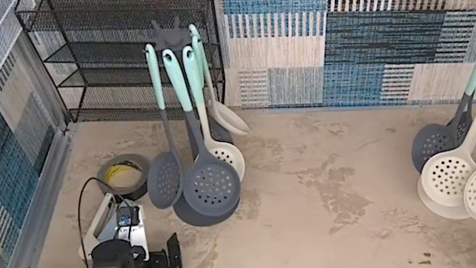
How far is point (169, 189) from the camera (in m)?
0.92
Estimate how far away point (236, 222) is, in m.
1.04
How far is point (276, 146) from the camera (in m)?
1.16
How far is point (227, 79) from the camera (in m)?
1.18
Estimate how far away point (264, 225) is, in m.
1.03
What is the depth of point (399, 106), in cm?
127.2
